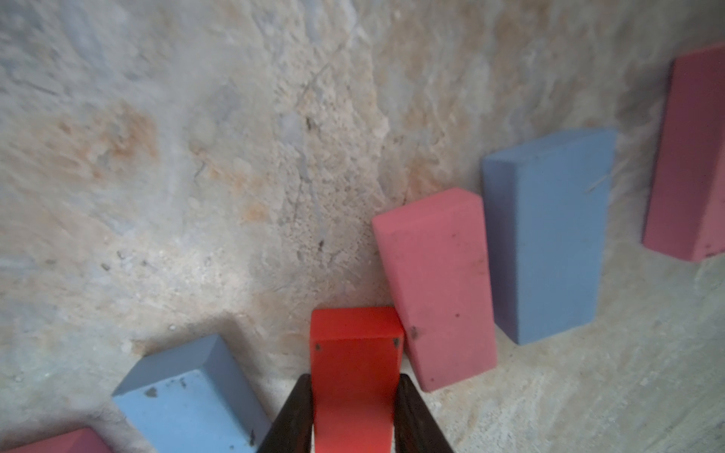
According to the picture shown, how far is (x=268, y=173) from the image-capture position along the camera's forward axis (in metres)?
0.072

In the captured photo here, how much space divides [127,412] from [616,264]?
17.9 cm

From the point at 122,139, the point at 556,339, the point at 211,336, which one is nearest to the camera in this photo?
the point at 122,139

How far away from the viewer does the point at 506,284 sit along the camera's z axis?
0.271 ft

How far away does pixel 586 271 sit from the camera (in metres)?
0.079

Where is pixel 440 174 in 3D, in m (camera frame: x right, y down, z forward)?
(0.027, -0.018, 0.078)

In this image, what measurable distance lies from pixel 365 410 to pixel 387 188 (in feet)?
0.225

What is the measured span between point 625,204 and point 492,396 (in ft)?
0.297

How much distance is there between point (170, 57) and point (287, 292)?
0.066 m

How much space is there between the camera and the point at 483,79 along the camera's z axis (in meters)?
0.071

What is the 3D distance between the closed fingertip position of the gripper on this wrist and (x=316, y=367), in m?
0.025

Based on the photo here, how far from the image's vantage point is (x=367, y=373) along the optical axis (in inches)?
3.16

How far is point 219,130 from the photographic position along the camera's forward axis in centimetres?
6.7

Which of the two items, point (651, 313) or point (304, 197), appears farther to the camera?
point (651, 313)

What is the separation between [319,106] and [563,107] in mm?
73

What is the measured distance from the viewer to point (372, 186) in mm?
77

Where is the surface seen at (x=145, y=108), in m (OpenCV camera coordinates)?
(-0.051, -0.030, 0.063)

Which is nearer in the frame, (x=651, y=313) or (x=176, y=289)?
(x=176, y=289)

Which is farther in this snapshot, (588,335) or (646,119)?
(588,335)

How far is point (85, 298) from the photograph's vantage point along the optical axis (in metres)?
0.077

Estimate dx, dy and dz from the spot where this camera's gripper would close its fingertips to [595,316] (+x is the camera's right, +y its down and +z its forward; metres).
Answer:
(0.104, -0.020, 0.014)

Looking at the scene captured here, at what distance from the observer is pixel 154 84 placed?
61 millimetres

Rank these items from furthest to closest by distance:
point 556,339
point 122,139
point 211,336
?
point 556,339
point 211,336
point 122,139

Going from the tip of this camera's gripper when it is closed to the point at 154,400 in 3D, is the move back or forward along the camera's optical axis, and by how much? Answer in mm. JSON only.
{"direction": "back", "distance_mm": 18}

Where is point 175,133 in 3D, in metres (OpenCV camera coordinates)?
(-0.045, -0.025, 0.066)

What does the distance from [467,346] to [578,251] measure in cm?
4.3

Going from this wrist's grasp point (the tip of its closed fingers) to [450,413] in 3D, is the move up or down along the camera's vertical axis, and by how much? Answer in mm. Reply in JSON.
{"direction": "down", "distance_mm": 25}
